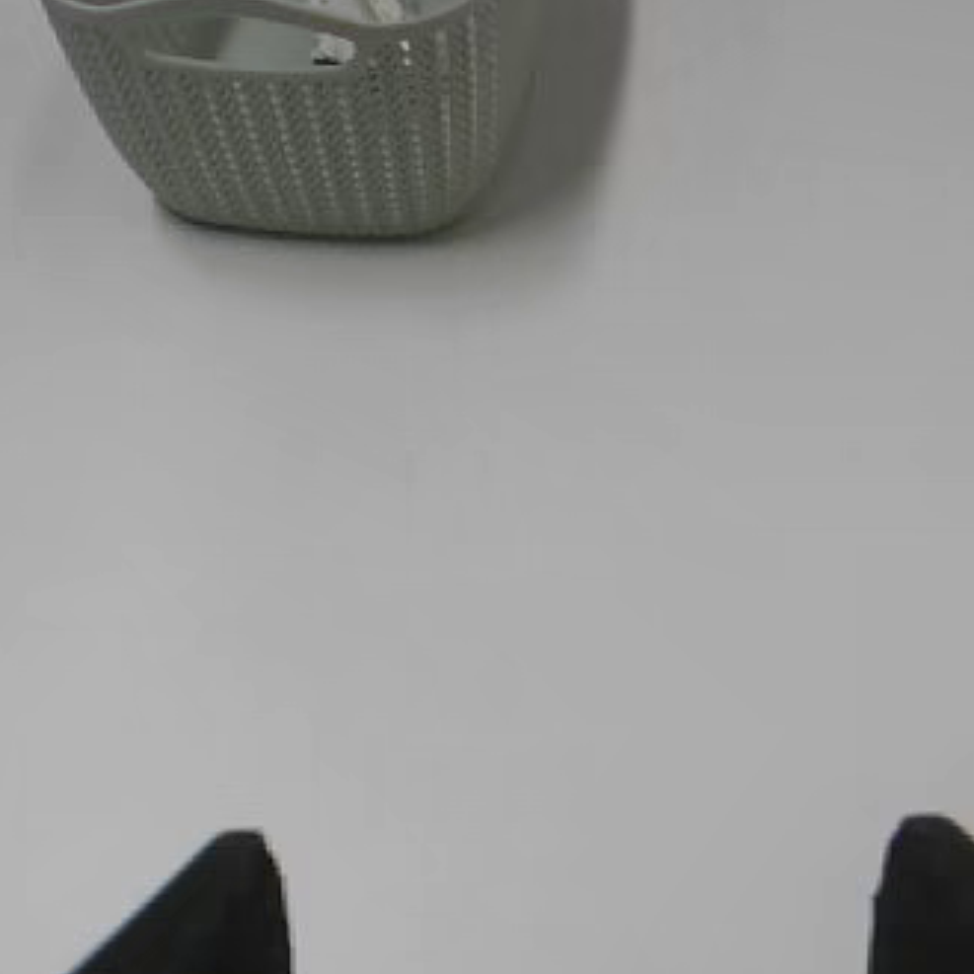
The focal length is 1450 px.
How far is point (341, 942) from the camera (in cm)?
35.1
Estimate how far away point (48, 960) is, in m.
0.35
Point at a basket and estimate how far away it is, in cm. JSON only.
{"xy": [303, 111], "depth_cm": 44.3}
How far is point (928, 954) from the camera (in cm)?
10.4
